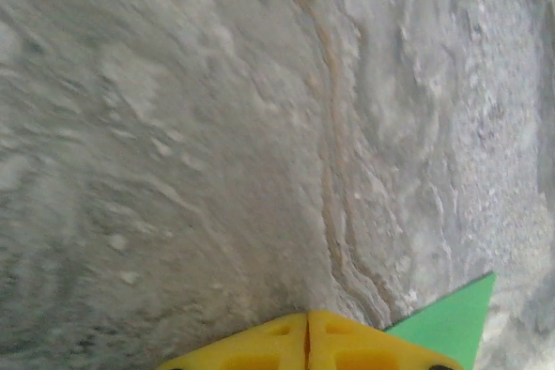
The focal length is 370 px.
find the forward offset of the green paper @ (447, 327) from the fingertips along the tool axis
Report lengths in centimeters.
3.8 cm.

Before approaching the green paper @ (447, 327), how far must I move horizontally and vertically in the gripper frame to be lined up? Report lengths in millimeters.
56 mm to the right, then 38 mm down.

